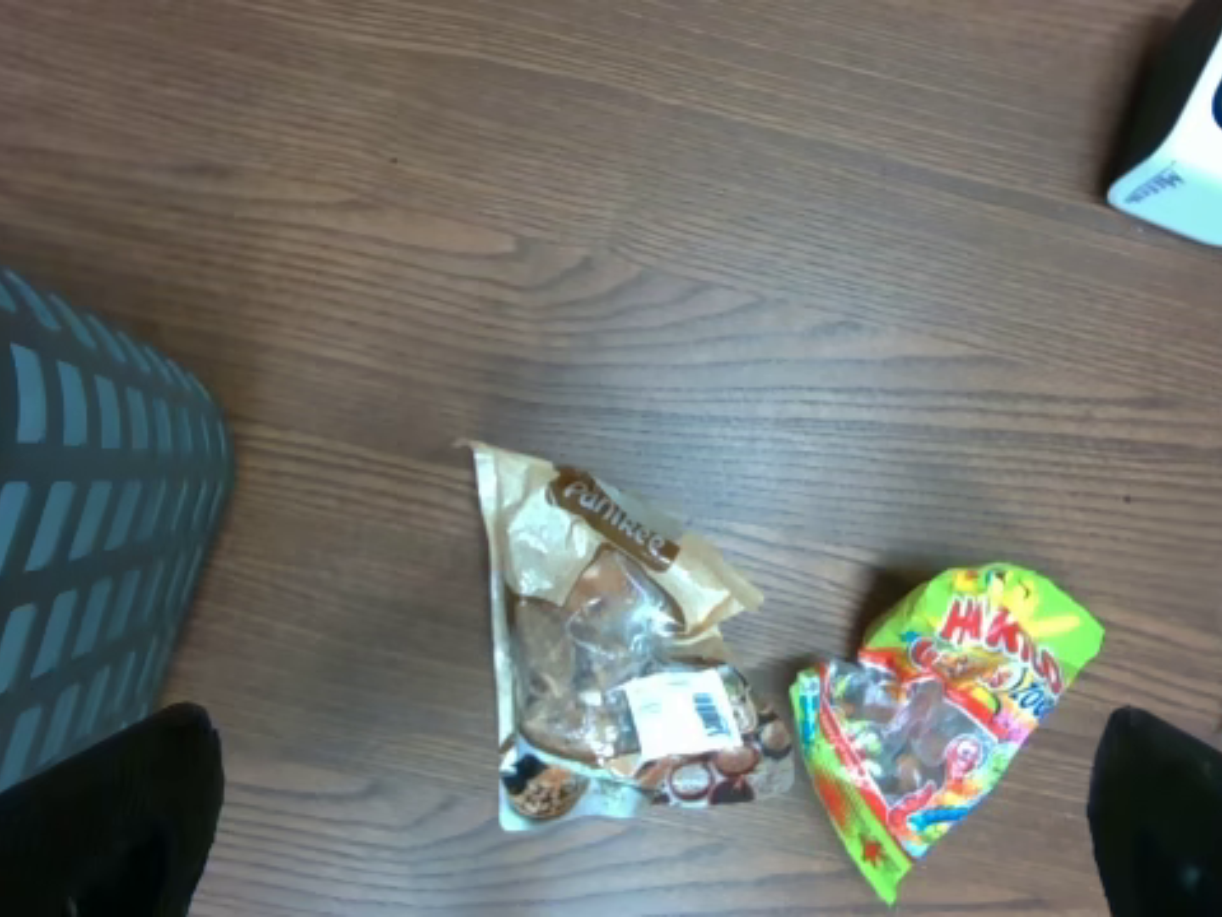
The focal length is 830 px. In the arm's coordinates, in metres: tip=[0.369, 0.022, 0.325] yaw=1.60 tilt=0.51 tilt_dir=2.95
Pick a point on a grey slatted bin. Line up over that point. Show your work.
Grey slatted bin: pixel (34, 469)
Spot straight below the gripper: (566, 554)
Gap right in the picture: about -0.144 m
Gap up in the picture: about 0.035 m
Picture right, in the arm's axes = (cos(yaw), sin(yaw)) = (cos(1.60), sin(1.60)) = (-0.029, 1.000)
Picture up, in the arm's axes = (-sin(yaw), cos(yaw)) = (-1.000, -0.029)
Move = gap right * picture right + gap up * picture up = -0.144 * (-0.029, 1.000) + 0.035 * (-1.000, -0.029) = (-0.031, -0.145) m
New position = tip + move = (0.369, 0.022) + (-0.031, -0.145) = (0.338, -0.123) m
Distance to move = sqrt((-0.031)^2 + (-0.145)^2) = 0.148 m
Lined up to begin with (within 0.02 m)? 0.148 >= 0.02, so no
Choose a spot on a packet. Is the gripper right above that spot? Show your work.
Packet: pixel (915, 717)
Spot straight below the gripper: (566, 554)
Gap right in the picture: about 0.169 m
Gap up in the picture: about -0.078 m
Picture right, in the arm's axes = (cos(yaw), sin(yaw)) = (cos(1.60), sin(1.60)) = (-0.029, 1.000)
Picture up, in the arm's axes = (-sin(yaw), cos(yaw)) = (-1.000, -0.029)
Move = gap right * picture right + gap up * picture up = 0.169 * (-0.029, 1.000) + (-0.078) * (-1.000, -0.029) = (0.073, 0.171) m
New position = tip + move = (0.369, 0.022) + (0.073, 0.171) = (0.442, 0.193) m
Distance to move = sqrt(0.073^2 + 0.171^2) = 0.186 m
Lined up (within 0.02 m)? 0.186 >= 0.02, so no
